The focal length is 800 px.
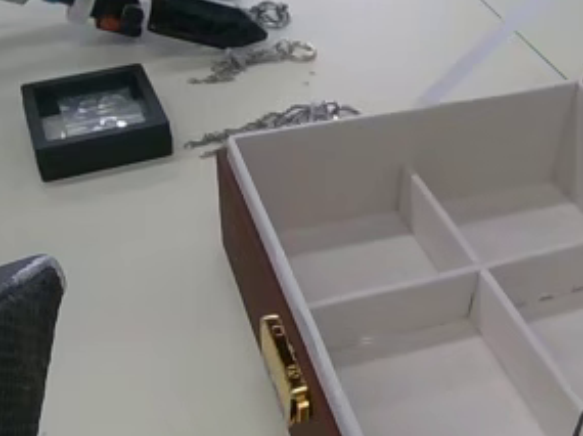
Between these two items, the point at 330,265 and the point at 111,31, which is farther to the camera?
the point at 111,31

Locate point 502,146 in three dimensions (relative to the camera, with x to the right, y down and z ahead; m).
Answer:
(0.095, -0.032, 0.362)

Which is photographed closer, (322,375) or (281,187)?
(322,375)

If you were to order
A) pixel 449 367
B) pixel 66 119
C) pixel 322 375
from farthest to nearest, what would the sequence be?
pixel 66 119 → pixel 449 367 → pixel 322 375

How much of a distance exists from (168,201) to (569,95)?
0.635 ft

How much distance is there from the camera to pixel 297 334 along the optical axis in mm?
250

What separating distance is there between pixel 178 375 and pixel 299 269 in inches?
2.83

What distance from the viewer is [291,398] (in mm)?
239

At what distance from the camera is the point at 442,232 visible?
0.33m

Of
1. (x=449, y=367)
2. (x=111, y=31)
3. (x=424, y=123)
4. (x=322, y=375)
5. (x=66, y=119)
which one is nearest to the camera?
(x=322, y=375)

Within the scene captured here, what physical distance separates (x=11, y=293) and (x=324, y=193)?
266mm

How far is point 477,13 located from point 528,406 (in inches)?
13.39

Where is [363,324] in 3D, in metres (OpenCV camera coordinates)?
(0.027, 0.040, 0.299)

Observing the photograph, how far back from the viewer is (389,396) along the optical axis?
28.8 centimetres

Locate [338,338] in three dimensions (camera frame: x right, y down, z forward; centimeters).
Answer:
(1.8, 4.6, 29.9)

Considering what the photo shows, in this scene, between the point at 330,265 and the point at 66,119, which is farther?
the point at 66,119

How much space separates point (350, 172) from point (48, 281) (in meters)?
0.26

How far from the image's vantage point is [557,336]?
1.011 feet

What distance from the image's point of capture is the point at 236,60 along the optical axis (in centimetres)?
49.2

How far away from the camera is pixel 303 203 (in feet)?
1.14

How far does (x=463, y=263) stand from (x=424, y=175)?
0.06 meters

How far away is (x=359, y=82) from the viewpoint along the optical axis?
47.4 cm

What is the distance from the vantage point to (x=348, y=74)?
0.48m
